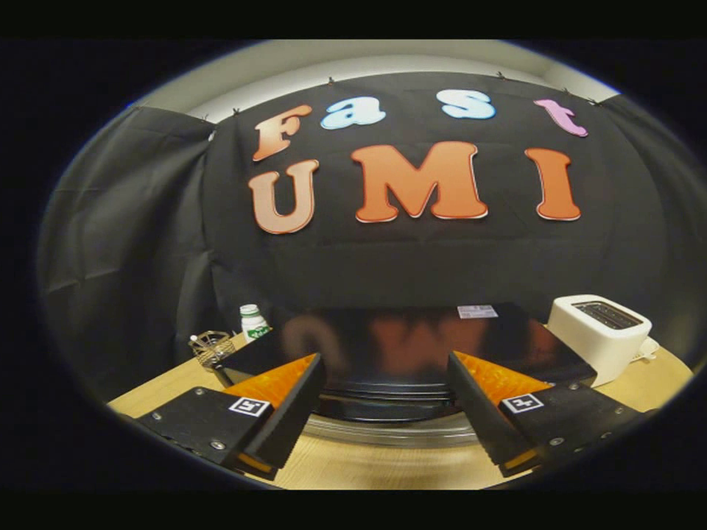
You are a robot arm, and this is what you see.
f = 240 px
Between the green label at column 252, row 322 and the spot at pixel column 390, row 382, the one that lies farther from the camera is the green label at column 252, row 322.
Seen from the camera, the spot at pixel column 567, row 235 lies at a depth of 50.7 centimeters.
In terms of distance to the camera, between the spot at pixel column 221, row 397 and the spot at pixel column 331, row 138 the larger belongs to the spot at pixel column 331, row 138.
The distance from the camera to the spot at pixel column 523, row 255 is 57.2 centimeters.
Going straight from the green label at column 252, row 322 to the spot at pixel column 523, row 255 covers 71.9 centimeters.
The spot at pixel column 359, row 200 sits 68.5 centimeters from the camera.
